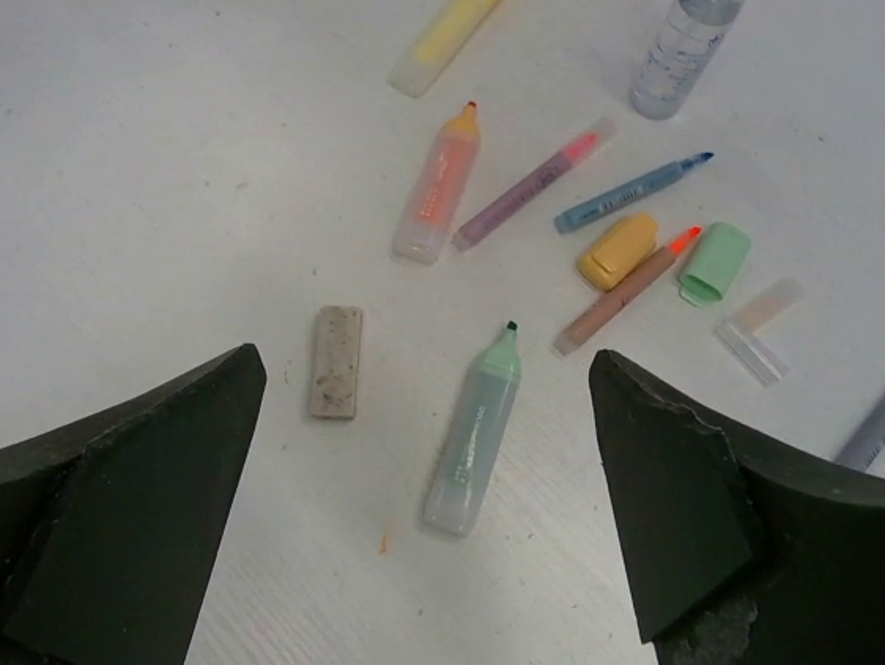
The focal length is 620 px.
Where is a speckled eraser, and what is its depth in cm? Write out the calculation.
Location: (340, 325)
Edges: (332, 418), (339, 307)
Size in pixels = √((339 - 332)² + (418 - 307)²) = 111 px
True size ≈ 5.4 cm
Distance = focal length × true size / size in pixels = 620 × 5.4 / 111 = 30.2 cm
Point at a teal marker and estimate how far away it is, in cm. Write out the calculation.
Location: (452, 508)
Edges: (445, 530), (512, 321)
Size in pixels = √((512 - 445)² + (530 - 321)²) = 219 px
True size ≈ 10.3 cm
Distance = focal length × true size / size in pixels = 620 × 10.3 / 219 = 29.2 cm
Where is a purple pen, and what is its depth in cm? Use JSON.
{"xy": [588, 141], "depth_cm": 35.5}
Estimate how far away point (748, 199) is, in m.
0.353
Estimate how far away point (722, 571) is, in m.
0.080
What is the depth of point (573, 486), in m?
0.290
